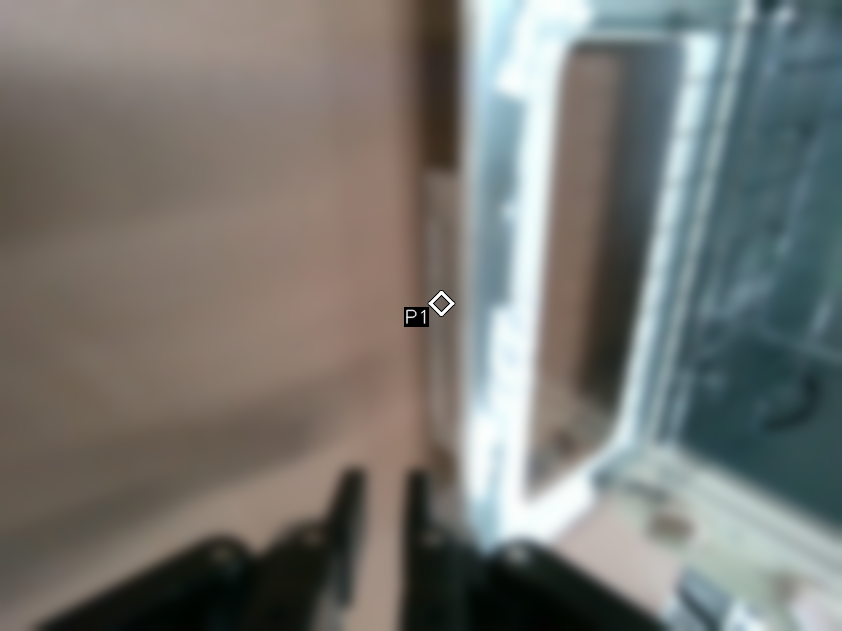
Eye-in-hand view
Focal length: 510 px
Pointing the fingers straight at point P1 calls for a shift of 0.6 in right and 2.0 in up.
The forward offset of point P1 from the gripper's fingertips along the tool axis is 2.8 in.
